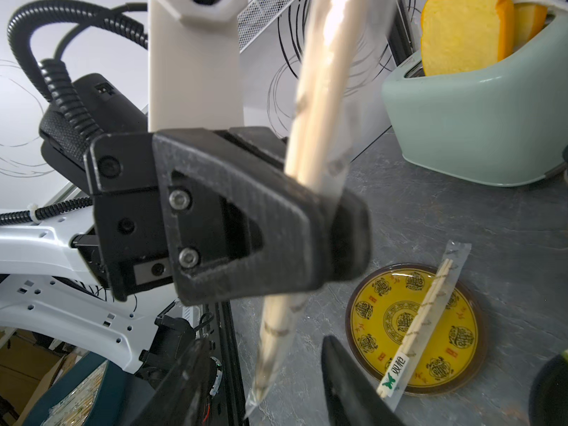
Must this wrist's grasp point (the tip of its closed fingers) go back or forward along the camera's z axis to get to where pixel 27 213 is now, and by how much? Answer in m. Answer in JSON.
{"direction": "forward", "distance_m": 0.107}

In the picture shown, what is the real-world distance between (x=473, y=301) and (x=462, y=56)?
0.898 ft

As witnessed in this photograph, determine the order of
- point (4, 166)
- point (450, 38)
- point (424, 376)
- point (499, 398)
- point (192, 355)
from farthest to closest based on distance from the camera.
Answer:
point (4, 166), point (450, 38), point (424, 376), point (499, 398), point (192, 355)

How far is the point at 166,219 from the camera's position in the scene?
8.5 centimetres

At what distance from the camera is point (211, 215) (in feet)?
0.290

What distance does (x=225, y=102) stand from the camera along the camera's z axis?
0.376 feet

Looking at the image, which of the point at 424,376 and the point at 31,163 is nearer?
the point at 424,376

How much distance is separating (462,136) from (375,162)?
0.772ft

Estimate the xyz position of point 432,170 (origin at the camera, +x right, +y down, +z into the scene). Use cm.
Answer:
(26.9, -7.2, 46.3)

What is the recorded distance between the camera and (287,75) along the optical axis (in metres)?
0.583

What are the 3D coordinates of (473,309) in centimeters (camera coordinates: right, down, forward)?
(20.5, 9.8, 28.0)

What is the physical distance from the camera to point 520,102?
278 mm

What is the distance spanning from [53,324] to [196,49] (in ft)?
1.175

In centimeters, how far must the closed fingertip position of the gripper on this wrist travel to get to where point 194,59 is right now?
11.8

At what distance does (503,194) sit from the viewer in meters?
0.361

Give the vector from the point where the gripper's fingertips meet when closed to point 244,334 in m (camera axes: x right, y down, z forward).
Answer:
(-0.072, 0.170, 0.362)

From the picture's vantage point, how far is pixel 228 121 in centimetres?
11.7

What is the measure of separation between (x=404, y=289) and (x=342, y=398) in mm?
311

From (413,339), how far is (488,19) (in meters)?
0.336

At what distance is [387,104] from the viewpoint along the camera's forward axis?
430mm

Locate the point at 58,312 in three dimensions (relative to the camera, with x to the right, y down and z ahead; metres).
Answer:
(-0.286, 0.118, 0.278)

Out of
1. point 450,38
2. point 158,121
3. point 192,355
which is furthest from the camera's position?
point 450,38

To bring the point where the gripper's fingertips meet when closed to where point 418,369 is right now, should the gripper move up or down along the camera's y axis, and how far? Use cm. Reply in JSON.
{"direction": "down", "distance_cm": 11.2}

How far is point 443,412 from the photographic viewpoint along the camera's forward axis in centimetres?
25.0

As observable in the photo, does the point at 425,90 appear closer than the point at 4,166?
Yes

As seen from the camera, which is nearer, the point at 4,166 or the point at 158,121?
the point at 158,121

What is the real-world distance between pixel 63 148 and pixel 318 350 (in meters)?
0.369
